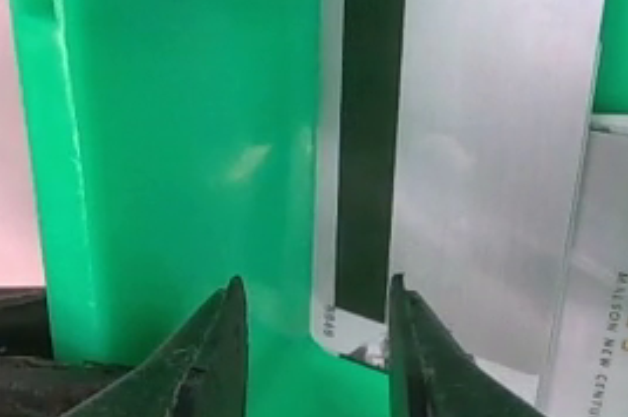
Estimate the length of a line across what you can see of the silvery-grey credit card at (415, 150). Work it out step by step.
Actual size ~ 5.2 cm
Edges: (319, 139), (579, 171)
Size in pixels = sqrt((579 - 319)**2 + (171 - 139)**2) = 262 px
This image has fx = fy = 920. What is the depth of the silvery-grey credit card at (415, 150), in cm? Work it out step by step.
Distance = focal length * actual size / size in pixels = 920 * 5.2 / 262 = 18.3 cm
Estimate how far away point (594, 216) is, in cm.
17.8
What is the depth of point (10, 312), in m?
0.133
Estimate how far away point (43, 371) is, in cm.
12.6
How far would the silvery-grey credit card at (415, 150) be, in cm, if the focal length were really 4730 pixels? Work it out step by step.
Distance = focal length * actual size / size in pixels = 4730 * 5.2 / 262 = 93.9 cm
